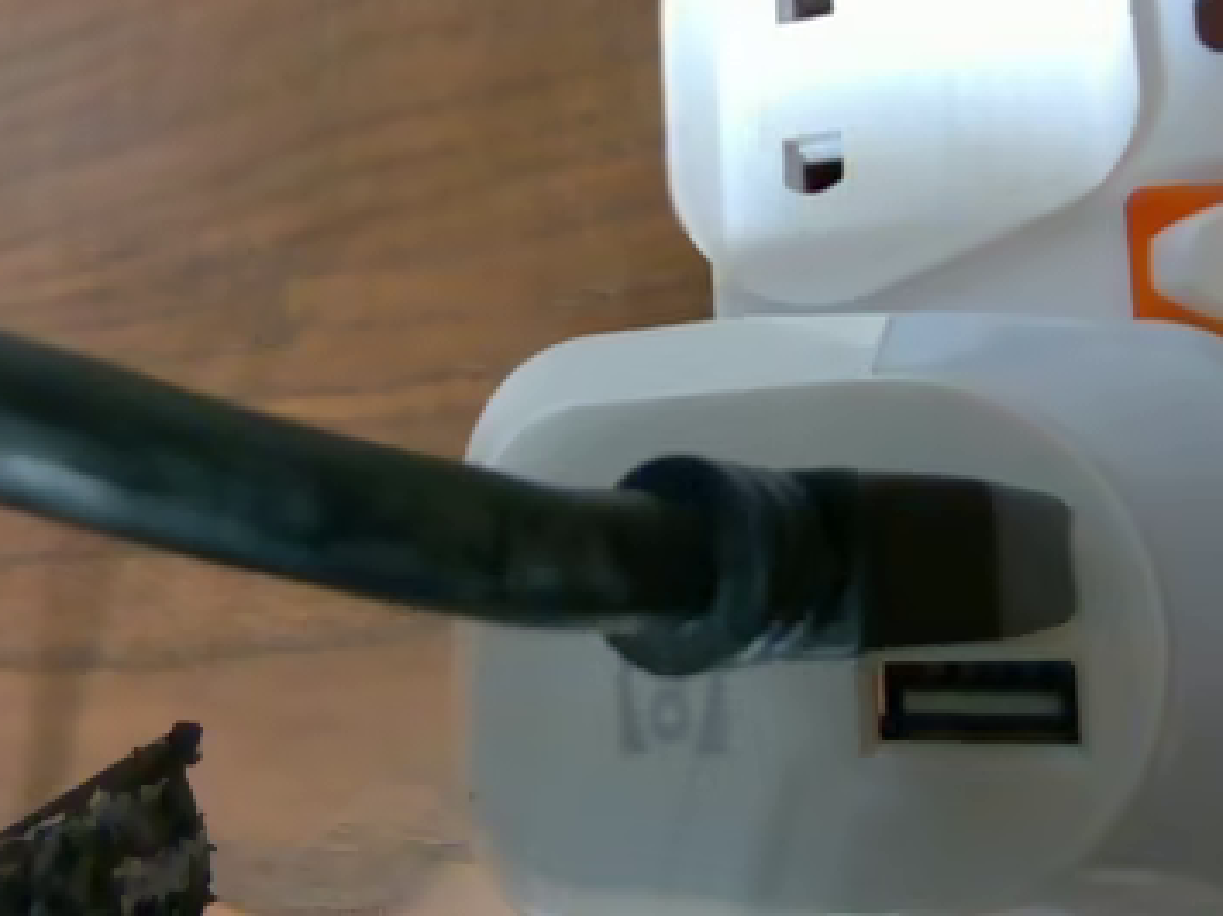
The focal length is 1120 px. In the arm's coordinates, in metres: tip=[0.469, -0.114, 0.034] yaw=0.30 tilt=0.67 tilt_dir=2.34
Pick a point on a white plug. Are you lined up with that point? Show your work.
White plug: pixel (1028, 194)
Going straight down, the gripper lands at: (728, 818)
Gap right in the image ~ 0.025 m
Gap up in the image ~ 0.057 m
Image right, in the arm's axes = (cos(yaw), sin(yaw)) = (cos(0.30), sin(0.30)) = (0.955, 0.296)
Image up, in the arm's axes = (-sin(yaw), cos(yaw)) = (-0.296, 0.955)
Move = gap right * image right + gap up * image up = 0.025 * (0.955, 0.296) + 0.057 * (-0.296, 0.955) = (0.007, 0.062) m
Goal = tip + move = (0.469, -0.114) + (0.007, 0.062) = (0.476, -0.052) m
Distance to move = sqrt(0.007**2 + 0.062**2) = 0.062 m
Lined up (within 0.02 m)? 0.062 >= 0.02, so no
